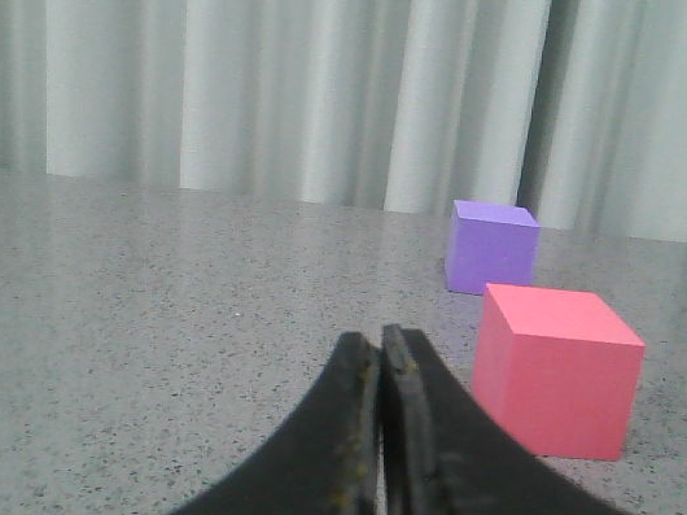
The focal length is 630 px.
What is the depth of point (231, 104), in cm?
71.3
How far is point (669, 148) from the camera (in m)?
0.718
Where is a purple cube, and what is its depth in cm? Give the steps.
Location: (494, 240)
Opposite edges: (448, 243), (534, 255)
Span in the image = sqrt((534 - 448)^2 + (255 - 243)^2) = 87 px
True span: about 6.5 cm
Depth = focal length * true span / span in the image = 630 * 6.5 / 87 = 47.1 cm
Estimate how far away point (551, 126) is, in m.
0.712
